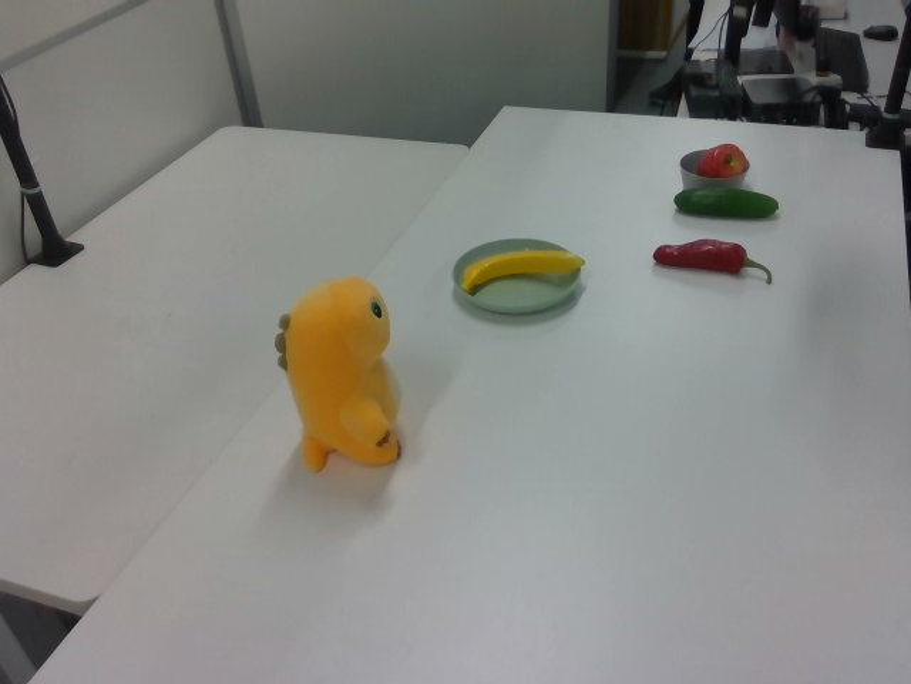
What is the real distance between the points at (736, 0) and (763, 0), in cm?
11.5
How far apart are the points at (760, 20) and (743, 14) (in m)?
0.102
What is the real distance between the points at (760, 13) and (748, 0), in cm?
12.2
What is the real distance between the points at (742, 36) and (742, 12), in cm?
3.0
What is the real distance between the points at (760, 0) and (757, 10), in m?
0.013
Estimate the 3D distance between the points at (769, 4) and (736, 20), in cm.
10.0
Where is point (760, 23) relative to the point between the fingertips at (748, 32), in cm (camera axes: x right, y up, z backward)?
2.7, 2.2, -2.8
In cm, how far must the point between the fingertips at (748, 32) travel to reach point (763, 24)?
4.5
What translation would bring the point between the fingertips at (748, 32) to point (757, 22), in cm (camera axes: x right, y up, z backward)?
2.3, 2.4, -3.0
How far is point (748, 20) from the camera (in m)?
1.085
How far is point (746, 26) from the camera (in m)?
1.089
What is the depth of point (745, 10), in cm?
107.6
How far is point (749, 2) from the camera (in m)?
1.059
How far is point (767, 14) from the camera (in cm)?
115.6
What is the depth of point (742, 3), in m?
1.062
